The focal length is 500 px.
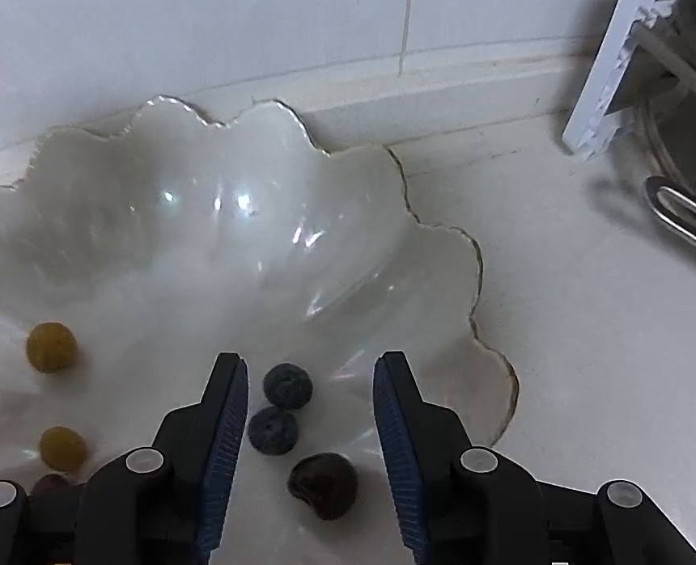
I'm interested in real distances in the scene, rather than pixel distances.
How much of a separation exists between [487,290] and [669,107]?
233mm

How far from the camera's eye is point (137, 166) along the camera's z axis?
25.0 cm

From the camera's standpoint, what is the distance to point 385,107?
0.301 meters

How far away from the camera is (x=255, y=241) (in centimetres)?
26.4

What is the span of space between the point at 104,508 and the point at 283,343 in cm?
18.2

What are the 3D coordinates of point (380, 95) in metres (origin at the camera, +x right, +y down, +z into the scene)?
(0.021, -0.115, 0.294)

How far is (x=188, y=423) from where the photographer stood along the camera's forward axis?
0.092 metres

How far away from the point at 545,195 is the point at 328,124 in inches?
6.02

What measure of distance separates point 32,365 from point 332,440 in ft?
0.509

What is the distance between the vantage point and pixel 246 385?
12.0 cm

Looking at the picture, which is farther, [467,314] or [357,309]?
[357,309]

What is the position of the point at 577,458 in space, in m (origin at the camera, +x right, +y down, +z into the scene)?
(0.121, 0.094, 0.231)

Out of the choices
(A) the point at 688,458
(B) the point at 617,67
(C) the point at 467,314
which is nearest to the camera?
(C) the point at 467,314

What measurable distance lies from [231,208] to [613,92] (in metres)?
0.249

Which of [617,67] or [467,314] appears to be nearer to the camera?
[467,314]

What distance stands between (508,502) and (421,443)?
0.022m

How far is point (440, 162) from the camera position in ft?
1.073

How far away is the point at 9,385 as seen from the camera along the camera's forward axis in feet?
0.710

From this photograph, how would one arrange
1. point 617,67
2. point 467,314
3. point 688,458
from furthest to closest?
1. point 617,67
2. point 688,458
3. point 467,314

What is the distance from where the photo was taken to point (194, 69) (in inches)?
9.75

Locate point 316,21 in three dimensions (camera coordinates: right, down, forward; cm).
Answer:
(-1.6, -14.3, 24.8)

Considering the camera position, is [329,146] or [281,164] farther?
[329,146]

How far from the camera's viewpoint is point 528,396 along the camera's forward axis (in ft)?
0.815
